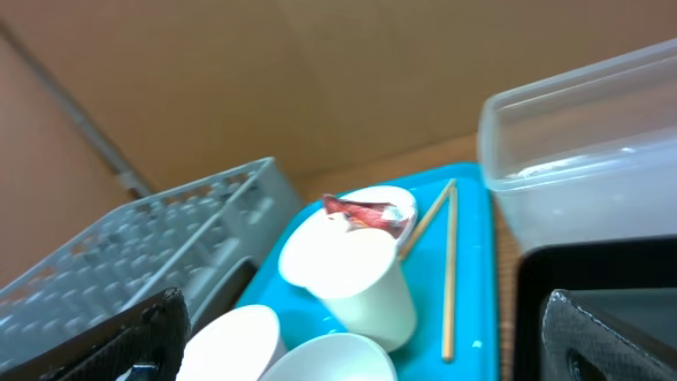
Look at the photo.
Q1. sideways + vertical offset from gripper axis to the bowl seen at (340, 357)
A1. left by 1.9 cm and down by 17.2 cm

Q2. From the tips of the fingers, how far is it to the tray seen at (307, 321)?
A2. around 32.5 cm

Q3. How far ahead of your fingertips is the bowl seen at (340, 357), counting only the way the gripper faces?
A3. around 12.5 cm

